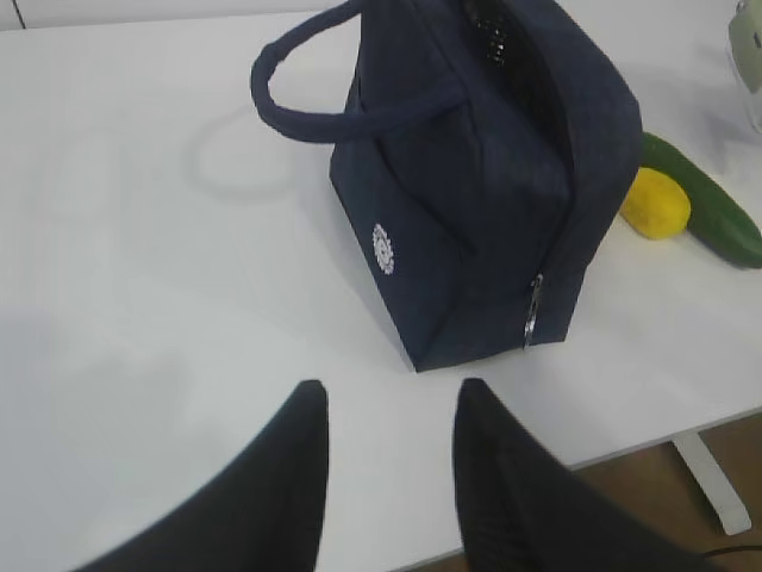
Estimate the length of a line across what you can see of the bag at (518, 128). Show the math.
True span ~ 20.9 cm
Opposite edges: (353, 230), (615, 69)
Span in the image = sqrt((615 - 353)**2 + (230 - 69)**2) = 308 px
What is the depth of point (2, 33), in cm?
58.6
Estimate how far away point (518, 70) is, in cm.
31.8
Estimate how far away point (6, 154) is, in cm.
48.6
